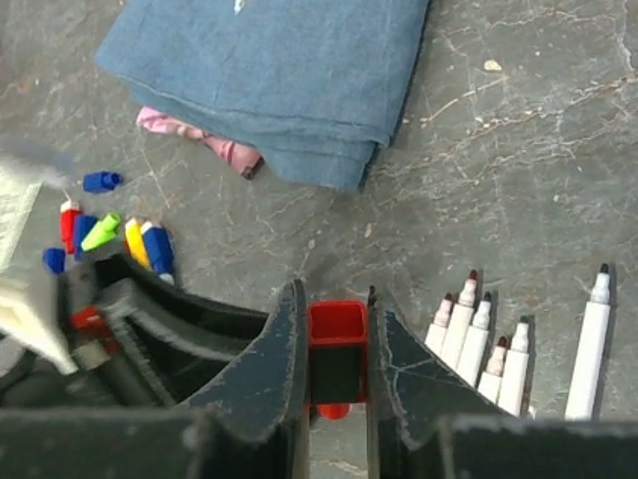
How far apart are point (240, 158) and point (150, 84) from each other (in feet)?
0.251

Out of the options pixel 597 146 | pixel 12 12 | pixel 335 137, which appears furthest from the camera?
pixel 12 12

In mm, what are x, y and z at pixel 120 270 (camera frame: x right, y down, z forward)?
(-81, 13, 246)

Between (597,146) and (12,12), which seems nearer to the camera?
(597,146)

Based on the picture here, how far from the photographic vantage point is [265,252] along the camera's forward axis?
1.136 feet

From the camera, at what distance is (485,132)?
0.278 m

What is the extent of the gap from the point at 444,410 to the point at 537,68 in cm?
23.4

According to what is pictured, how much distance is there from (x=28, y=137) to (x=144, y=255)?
0.749 feet

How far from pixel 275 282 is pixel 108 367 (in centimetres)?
14.3

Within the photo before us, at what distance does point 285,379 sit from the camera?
8.8 centimetres

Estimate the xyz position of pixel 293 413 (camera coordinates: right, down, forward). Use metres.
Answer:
(-0.003, 0.022, 0.074)

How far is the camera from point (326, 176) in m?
0.300

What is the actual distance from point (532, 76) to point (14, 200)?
219 millimetres

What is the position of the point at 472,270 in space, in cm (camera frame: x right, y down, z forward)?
(7.0, 1.4, 26.8)

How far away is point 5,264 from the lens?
188mm

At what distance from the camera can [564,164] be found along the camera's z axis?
25.3 centimetres

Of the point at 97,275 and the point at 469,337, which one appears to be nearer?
the point at 97,275

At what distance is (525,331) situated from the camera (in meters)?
0.246

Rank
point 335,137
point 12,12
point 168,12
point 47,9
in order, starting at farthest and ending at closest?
point 12,12
point 47,9
point 168,12
point 335,137

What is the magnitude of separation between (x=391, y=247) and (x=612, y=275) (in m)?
0.105

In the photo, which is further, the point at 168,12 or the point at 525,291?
the point at 168,12

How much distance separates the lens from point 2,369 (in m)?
0.226

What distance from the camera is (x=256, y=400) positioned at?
0.079 metres
